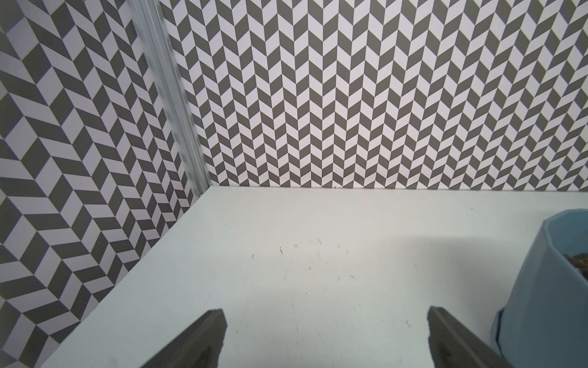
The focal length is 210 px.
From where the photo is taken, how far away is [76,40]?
28.8 centimetres

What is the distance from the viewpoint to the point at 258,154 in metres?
0.485

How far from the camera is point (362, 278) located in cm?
26.9

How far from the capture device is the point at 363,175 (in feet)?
1.599

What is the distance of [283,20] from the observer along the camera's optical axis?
0.368 metres

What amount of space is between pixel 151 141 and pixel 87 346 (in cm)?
30.0

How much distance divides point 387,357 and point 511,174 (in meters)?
0.508

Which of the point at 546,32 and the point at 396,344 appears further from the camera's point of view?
the point at 546,32

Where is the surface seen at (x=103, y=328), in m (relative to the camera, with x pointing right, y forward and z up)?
(-0.219, 0.243, -0.155)

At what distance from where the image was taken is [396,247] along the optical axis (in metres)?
0.314

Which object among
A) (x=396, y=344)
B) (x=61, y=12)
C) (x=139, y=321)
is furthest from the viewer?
(x=61, y=12)

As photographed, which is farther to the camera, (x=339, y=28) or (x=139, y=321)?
(x=339, y=28)

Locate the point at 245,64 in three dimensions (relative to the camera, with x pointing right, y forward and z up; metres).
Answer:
(-0.090, 0.403, 0.211)

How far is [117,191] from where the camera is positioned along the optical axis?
340 mm

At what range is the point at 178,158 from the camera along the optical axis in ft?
1.583

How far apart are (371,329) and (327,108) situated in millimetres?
359

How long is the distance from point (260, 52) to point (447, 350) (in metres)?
0.444

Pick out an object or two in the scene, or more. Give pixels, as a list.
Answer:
- blue-grey pot [542,288]
